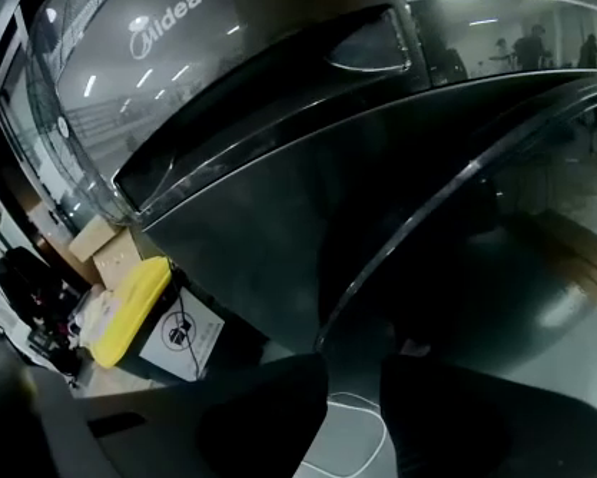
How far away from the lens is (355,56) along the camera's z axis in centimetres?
7.2

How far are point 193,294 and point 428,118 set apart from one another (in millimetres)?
785

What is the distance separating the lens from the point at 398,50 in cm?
6.6

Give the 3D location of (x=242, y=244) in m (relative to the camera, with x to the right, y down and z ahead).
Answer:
(-0.037, 0.003, 0.147)

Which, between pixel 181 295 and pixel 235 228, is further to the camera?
pixel 181 295

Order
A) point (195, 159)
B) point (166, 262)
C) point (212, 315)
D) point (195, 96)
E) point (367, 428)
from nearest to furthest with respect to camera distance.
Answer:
1. point (195, 96)
2. point (195, 159)
3. point (367, 428)
4. point (166, 262)
5. point (212, 315)

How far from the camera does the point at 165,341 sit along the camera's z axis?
0.583 meters

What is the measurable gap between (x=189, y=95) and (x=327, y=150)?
70 millimetres

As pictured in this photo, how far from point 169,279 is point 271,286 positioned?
578mm

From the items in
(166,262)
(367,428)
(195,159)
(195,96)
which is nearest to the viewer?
(195,96)

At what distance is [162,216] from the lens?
142mm

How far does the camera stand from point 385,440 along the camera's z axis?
17.26 inches

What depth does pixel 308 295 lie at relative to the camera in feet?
0.582

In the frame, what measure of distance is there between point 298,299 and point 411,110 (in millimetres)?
159

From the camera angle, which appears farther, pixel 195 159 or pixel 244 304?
pixel 244 304

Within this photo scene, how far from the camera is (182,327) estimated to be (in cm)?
63.8

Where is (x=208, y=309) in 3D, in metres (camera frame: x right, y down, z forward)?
(-0.317, 0.237, 0.733)

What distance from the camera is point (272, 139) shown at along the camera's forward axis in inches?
3.94

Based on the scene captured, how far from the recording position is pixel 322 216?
12.3 centimetres

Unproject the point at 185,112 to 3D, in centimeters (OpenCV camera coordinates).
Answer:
(-5.7, -6.0, 9.7)

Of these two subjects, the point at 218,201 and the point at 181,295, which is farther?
the point at 181,295

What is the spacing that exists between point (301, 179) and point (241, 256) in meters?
0.075

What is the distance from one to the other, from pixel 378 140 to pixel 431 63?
0.136 ft
